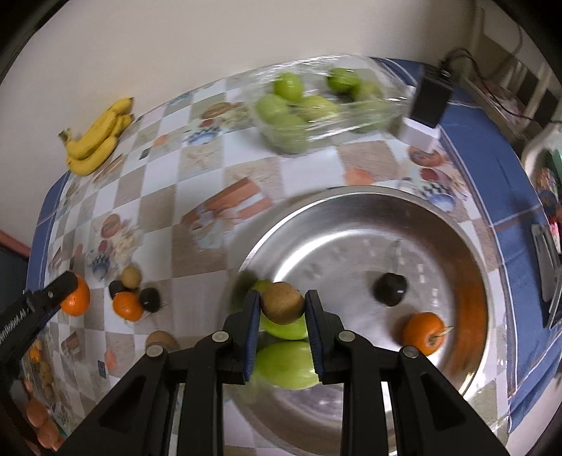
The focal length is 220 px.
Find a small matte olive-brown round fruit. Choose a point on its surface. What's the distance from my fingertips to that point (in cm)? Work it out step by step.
Where the fingertips would meet: at (282, 300), depth ≈ 12.9 cm
Small matte olive-brown round fruit: at (281, 300), depth ≈ 11.2 cm
Forward = object depth − fingertip depth = 11.2 − 12.9 = -1.7 cm
Right of the fingertips ≈ 0.0 cm
Down from the fingertips ≈ -0.5 cm
Straight-line distance = √(forward² + right² + down²) = √((-1.7)² + 0.0² + (-0.5)²) = 1.8 cm
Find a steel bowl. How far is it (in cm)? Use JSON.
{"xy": [338, 239], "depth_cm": 18.5}
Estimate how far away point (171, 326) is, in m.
0.188
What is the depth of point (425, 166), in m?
0.197
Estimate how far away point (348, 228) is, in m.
0.184
